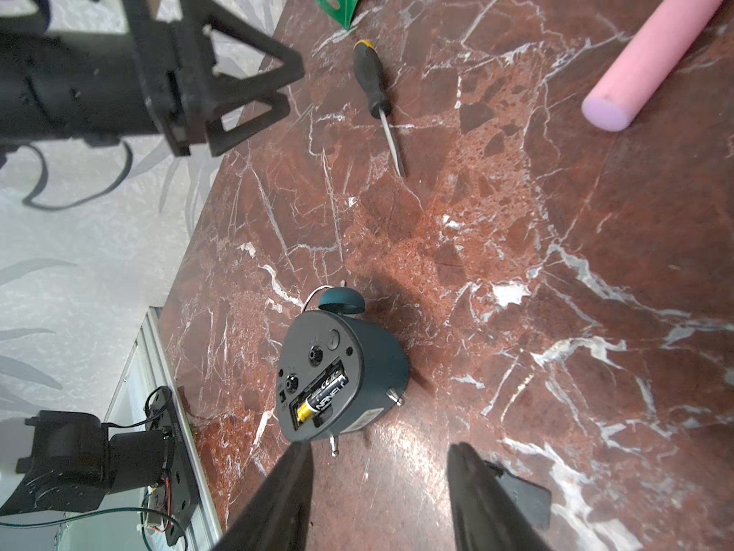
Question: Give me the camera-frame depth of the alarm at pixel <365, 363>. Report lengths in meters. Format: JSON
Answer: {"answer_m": 0.187}

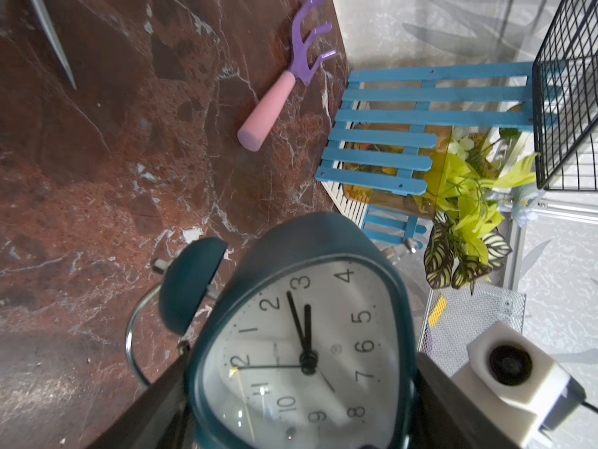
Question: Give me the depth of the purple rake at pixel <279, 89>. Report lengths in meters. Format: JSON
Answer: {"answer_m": 0.276}

